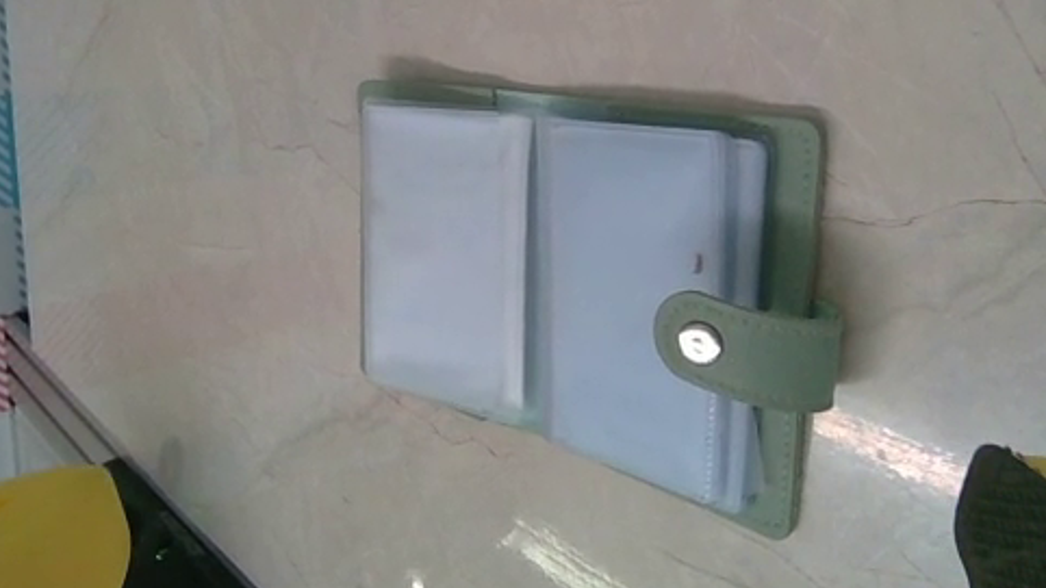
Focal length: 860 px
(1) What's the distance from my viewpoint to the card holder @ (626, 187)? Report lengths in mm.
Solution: Maybe 213 millimeters.
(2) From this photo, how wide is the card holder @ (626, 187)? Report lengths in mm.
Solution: Just about 98 millimeters.
